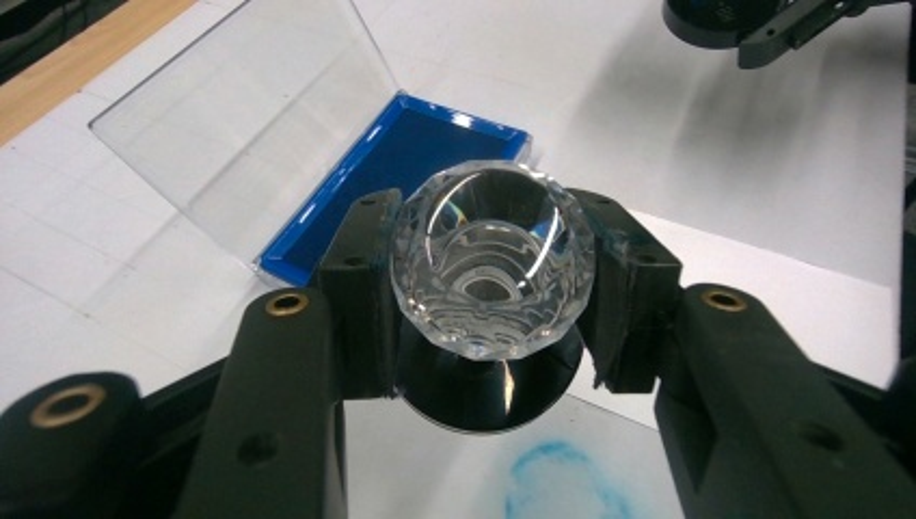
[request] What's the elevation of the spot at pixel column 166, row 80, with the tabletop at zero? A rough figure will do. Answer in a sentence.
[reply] Relative to the tabletop, the height of the spot at pixel column 166, row 80 is 0.09 m.
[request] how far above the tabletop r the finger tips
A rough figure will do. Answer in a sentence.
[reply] The tool tip's height over the tabletop is 0.11 m.
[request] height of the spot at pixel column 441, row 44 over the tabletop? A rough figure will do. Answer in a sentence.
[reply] Relative to the tabletop, the height of the spot at pixel column 441, row 44 is 0.00 m.
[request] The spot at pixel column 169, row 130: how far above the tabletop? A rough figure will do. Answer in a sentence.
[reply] The spot at pixel column 169, row 130 is 0.07 m above the tabletop.
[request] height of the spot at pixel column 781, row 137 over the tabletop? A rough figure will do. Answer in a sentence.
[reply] The spot at pixel column 781, row 137 is 0.00 m above the tabletop.
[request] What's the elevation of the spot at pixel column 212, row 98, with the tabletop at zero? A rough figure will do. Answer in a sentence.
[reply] Measured up from the tabletop, the spot at pixel column 212, row 98 is at 0.07 m.
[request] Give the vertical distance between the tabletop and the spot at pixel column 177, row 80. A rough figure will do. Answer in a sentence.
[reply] The spot at pixel column 177, row 80 is 0.09 m above the tabletop.
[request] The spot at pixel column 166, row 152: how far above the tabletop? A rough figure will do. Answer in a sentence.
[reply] Relative to the tabletop, the height of the spot at pixel column 166, row 152 is 0.07 m.
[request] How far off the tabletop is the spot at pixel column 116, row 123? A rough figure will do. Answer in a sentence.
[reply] Measured up from the tabletop, the spot at pixel column 116, row 123 is at 0.09 m.
